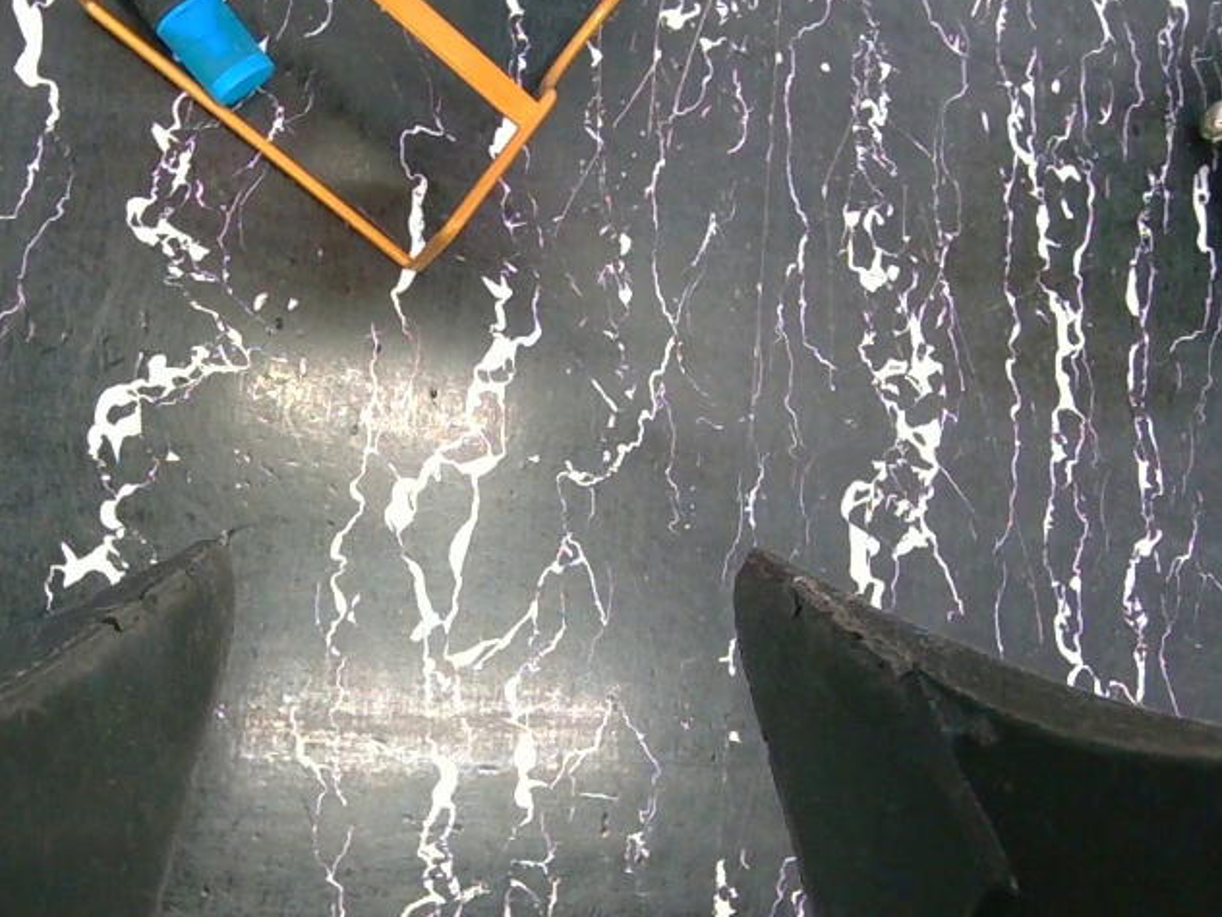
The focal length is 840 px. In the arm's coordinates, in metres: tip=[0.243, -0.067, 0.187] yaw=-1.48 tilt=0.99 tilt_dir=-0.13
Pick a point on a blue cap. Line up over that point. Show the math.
Blue cap: pixel (205, 35)
Going straight down, the gripper lands at: (335, 541)
Error right in the image ≈ -0.052 m
Error up in the image ≈ 0.177 m
Image right, in the arm's axes = (cos(yaw), sin(yaw)) = (cos(-1.48), sin(-1.48)) = (0.091, -0.996)
Image up, in the arm's axes = (-sin(yaw), cos(yaw)) = (0.996, 0.091)
Move = error right · image right + error up · image up = -0.052 · (0.091, -0.996) + 0.177 · (0.996, 0.091) = (0.172, 0.068) m
Goal = tip + move = (0.243, -0.067) + (0.172, 0.068) = (0.415, 0.001) m
Length of the move = √(0.172² + 0.068²) = 0.185 m
Lined up already (within 0.02 m)? 0.185 ≥ 0.02, so no
